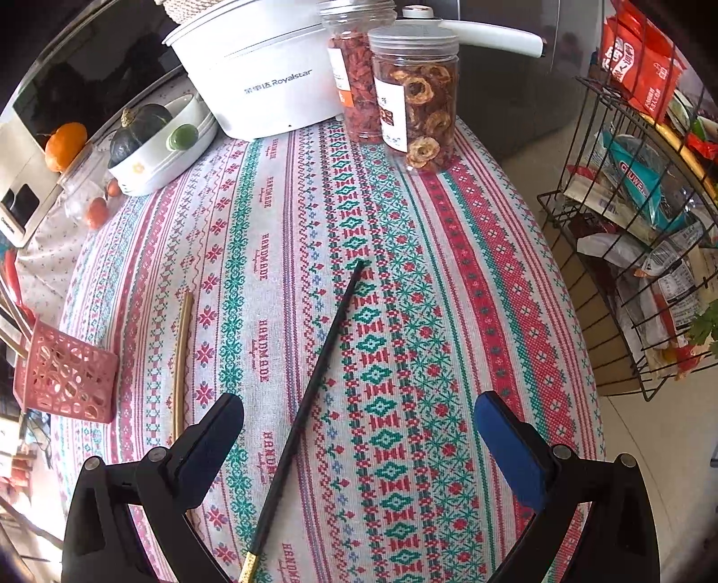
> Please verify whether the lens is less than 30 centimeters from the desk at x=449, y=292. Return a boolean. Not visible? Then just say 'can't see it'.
true
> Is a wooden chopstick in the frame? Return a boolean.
true
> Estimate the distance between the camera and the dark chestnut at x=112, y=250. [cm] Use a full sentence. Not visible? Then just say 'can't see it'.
can't see it
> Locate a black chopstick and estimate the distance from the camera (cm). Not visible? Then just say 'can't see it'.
x=314, y=386, 14.7 centimeters
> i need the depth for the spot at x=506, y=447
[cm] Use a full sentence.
The camera's distance to the spot at x=506, y=447 comes out to 7.8 centimeters.
